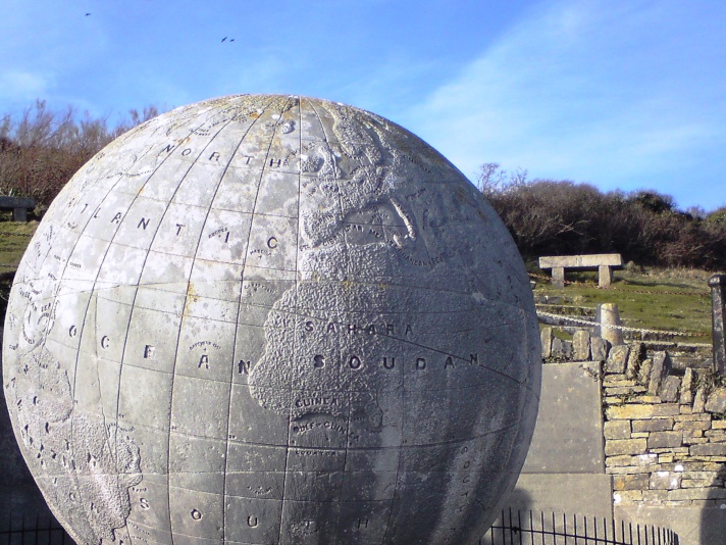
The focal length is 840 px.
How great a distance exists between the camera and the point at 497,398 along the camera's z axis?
4.68 m

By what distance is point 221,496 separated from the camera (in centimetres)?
429

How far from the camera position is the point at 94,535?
485cm

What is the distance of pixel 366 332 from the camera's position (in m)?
4.28

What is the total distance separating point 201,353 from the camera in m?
4.22

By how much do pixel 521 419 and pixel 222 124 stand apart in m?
2.48

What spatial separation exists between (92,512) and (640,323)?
15.9m

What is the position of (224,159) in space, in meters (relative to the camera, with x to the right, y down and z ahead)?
(-0.77, -0.63, 4.72)

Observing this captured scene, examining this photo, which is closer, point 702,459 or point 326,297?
point 326,297

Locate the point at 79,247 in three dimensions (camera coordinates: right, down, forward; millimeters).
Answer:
(-1585, -139, 4734)

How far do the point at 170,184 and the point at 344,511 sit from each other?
6.59 ft

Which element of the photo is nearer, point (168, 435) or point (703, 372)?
point (168, 435)

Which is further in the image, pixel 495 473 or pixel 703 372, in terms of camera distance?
pixel 703 372

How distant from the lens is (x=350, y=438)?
13.9 feet

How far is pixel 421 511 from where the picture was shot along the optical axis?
4.54 m

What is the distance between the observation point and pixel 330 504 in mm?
4326

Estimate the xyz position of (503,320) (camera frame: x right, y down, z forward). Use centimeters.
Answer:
(80, 28, 479)

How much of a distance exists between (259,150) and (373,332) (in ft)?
4.12

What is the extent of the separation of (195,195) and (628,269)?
29.9m

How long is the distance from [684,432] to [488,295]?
18.1 feet

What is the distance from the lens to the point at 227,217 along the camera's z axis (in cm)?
447
